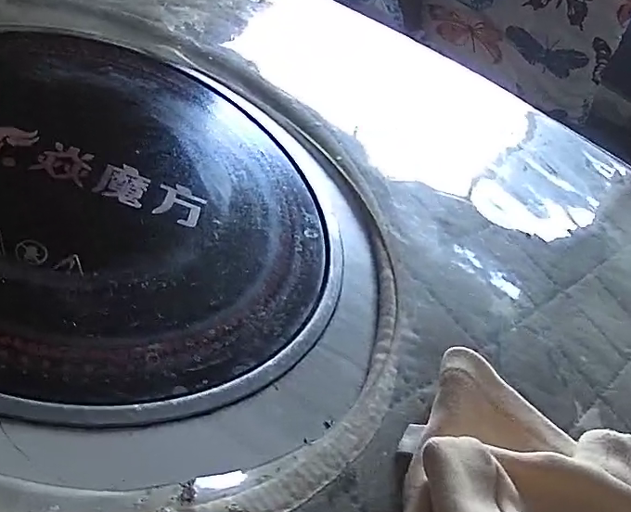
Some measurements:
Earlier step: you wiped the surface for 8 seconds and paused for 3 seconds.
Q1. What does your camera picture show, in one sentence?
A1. It shows a round black cooker plate set in a shiny grey quilted surface, with a beige, cloth-like item at the lower right.

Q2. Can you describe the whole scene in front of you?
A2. A round black cooker plate with pale Chinese characters on it sits in a metal ring, set in a grey surface with a quilted pattern. Bright light reflects off the shiny surface, and a crumpled beige cloth-like item is at the lower right. Fabric with a butterfly pattern shows at the top right.

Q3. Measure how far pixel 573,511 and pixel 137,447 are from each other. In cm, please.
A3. around 14.1 cm

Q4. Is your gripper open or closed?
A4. Can't tell; the jaws aren't clearly visible.

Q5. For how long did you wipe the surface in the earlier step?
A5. 8 seconds

